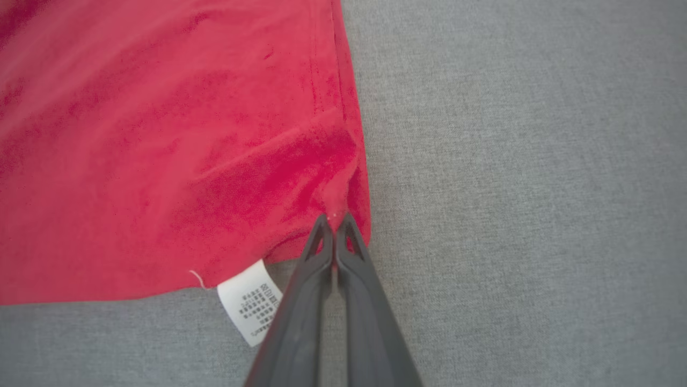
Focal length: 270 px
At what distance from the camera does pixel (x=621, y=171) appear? 13.6 centimetres.
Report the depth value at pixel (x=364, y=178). 13.8 centimetres.
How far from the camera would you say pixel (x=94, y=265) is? 14.1 centimetres.
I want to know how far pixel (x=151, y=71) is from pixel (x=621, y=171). 28.8 centimetres.
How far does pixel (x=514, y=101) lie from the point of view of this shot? 14.9 centimetres.
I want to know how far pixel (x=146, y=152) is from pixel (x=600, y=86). 27.8 centimetres.
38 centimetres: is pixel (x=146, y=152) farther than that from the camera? No.
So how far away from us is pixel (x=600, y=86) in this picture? 15.1 centimetres.
